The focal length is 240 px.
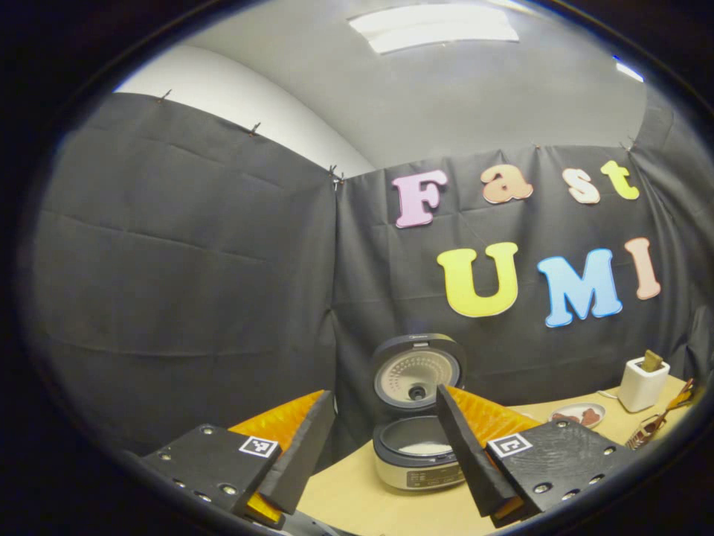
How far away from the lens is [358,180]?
1.431m

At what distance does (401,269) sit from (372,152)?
2.676 m

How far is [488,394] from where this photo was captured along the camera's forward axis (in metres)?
0.745

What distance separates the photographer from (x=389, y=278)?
1118mm

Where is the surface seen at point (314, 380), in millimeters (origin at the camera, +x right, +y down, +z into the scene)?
(-208, 586, 975)

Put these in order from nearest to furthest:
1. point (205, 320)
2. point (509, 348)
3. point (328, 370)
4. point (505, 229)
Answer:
point (205, 320) < point (509, 348) < point (505, 229) < point (328, 370)

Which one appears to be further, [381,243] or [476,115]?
[476,115]

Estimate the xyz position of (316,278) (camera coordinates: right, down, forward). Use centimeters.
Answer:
(-20.6, 6.1, 118.6)

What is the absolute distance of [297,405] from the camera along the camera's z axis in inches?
4.83

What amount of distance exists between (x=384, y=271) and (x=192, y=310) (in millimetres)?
860

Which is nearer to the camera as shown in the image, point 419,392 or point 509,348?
point 419,392

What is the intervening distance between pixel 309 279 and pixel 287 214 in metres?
0.380

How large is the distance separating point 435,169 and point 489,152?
0.342 metres

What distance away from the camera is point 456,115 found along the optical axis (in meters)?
2.038

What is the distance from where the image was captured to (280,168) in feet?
3.737

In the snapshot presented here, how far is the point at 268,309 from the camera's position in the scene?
91.2cm

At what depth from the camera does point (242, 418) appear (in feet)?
2.084

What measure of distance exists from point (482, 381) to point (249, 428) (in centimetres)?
98.9

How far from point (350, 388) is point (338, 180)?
4.706ft

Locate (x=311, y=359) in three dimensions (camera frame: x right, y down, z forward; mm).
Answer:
(-220, 474, 1005)

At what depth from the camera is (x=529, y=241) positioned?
80.7cm

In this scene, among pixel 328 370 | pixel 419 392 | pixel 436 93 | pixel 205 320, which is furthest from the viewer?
pixel 436 93

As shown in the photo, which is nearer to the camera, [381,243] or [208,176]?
[208,176]
